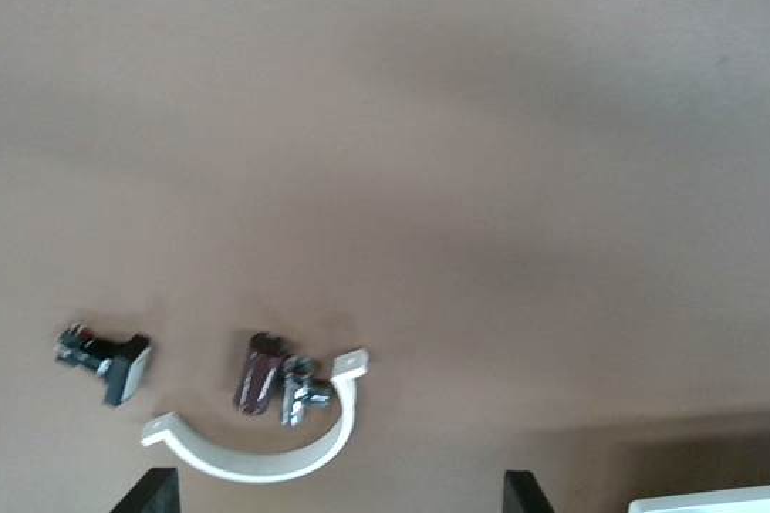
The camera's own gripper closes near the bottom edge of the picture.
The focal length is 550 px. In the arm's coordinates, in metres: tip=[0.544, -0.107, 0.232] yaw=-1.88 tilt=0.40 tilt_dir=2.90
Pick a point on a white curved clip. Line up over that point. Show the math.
White curved clip: pixel (239, 466)
Going straight down, the gripper lands at: (347, 217)
Gap right in the image ≈ -0.102 m
Gap up in the image ≈ -0.225 m
Image right, in the arm's axes = (cos(yaw), sin(yaw)) = (cos(-1.88), sin(-1.88)) = (-0.304, -0.953)
Image up, in the arm's axes = (-sin(yaw), cos(yaw)) = (0.953, -0.304)
Move = gap right * image right + gap up * image up = -0.102 * (-0.304, -0.953) + (-0.225) * (0.953, -0.304) = (-0.183, 0.166) m
Target = tip + move = (0.544, -0.107) + (-0.183, 0.166) = (0.361, 0.059) m
Length of the move = sqrt((-0.183)^2 + 0.166^2) = 0.247 m
Lined up before the move (within 0.02 m)? 0.247 >= 0.02, so no
